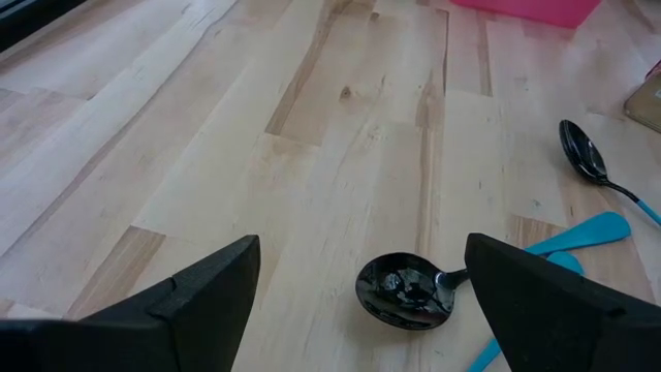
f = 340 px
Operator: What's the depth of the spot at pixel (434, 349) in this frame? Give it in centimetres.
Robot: 16.6
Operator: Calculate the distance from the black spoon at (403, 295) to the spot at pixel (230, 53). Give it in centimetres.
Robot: 25.6
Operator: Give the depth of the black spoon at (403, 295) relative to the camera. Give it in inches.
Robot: 6.1
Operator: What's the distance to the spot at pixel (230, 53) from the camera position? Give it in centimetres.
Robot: 29.8
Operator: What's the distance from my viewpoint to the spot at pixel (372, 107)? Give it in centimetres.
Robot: 27.3
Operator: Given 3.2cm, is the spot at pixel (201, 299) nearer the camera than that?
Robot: No
